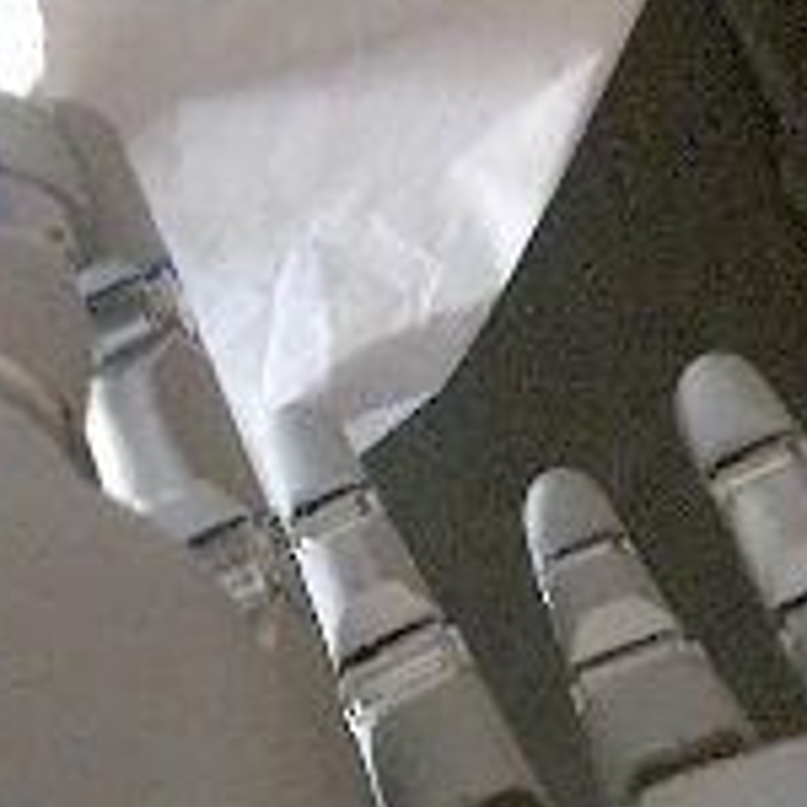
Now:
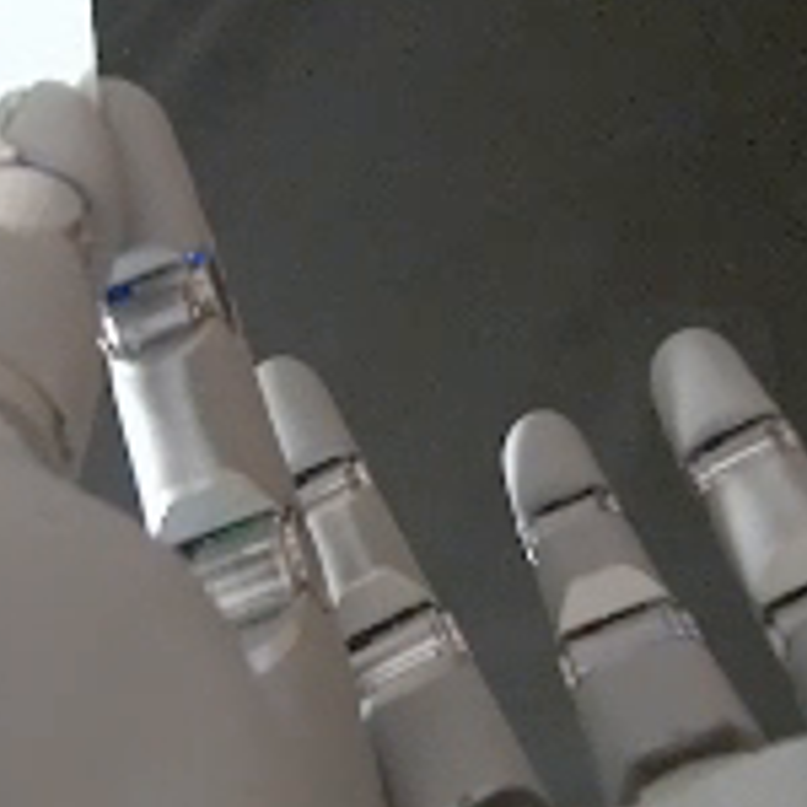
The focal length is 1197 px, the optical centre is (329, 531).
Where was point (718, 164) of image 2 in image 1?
[632, 308]
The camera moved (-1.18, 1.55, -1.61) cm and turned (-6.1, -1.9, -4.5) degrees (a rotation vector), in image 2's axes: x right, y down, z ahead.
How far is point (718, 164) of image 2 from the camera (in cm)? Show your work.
Match in image 1: (632, 308)
Lens distortion: small, but non-square pixels can throw off triangulation
Depth ≈ 56.7 cm
